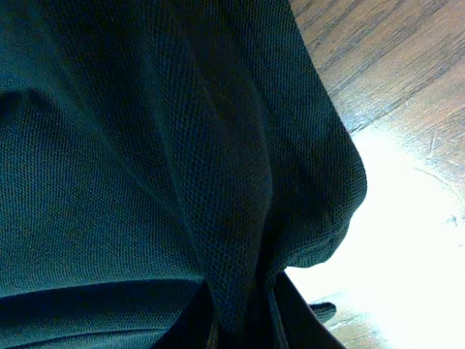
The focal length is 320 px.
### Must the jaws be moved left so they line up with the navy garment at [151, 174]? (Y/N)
Y

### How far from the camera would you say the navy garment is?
0.100m

